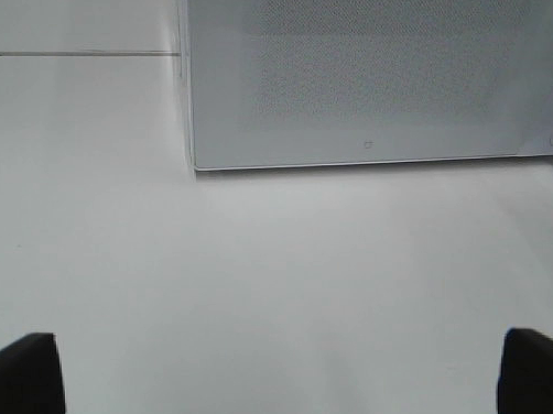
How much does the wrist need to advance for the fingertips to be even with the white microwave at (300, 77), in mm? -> 360 millimeters
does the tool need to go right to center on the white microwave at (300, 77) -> yep
